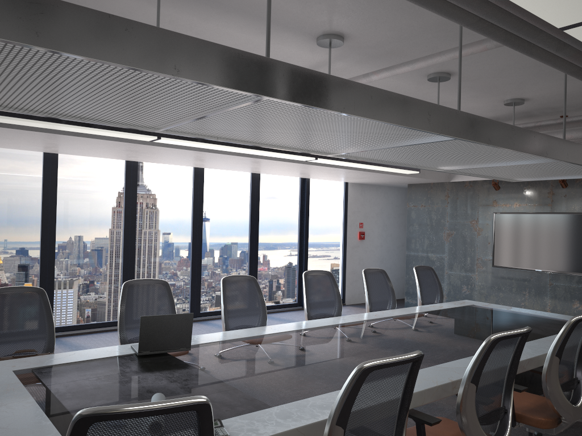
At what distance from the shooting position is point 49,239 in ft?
23.0

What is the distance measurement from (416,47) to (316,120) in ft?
7.06

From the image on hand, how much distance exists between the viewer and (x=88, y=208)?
7.34 metres

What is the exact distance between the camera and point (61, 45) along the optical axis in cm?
187

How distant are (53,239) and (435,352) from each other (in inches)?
218

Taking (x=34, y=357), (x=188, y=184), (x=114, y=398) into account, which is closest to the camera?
(x=114, y=398)

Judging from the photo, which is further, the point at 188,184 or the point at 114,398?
the point at 188,184

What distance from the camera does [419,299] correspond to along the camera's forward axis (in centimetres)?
632

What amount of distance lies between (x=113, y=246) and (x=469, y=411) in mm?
6156

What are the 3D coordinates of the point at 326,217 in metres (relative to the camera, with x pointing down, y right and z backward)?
(-0.02, 0.72, -10.17)

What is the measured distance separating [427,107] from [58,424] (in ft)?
8.89

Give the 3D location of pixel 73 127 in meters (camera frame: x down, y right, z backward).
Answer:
(-0.78, -1.88, -4.34)

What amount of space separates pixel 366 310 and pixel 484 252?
4.16 m

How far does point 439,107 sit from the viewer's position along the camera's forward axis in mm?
3315

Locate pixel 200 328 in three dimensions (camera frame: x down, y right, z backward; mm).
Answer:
(1719, -1410, -7839)

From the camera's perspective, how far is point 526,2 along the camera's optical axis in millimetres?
1705

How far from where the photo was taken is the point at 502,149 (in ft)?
13.1

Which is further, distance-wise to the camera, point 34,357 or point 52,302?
point 52,302

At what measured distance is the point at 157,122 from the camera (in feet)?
10.8

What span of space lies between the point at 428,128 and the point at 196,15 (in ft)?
7.05

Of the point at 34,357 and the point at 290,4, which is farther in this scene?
the point at 290,4

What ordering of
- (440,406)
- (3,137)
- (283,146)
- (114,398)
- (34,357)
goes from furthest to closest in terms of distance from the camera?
1. (3,137)
2. (440,406)
3. (283,146)
4. (34,357)
5. (114,398)

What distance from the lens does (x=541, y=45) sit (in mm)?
3056
